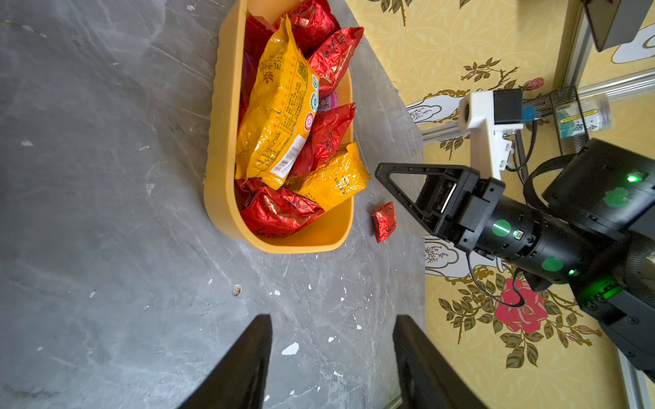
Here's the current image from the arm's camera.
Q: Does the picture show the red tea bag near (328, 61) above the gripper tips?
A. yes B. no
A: A.
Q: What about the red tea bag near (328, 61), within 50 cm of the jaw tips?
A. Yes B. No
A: A.
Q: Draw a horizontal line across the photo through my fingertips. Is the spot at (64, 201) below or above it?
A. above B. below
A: A.
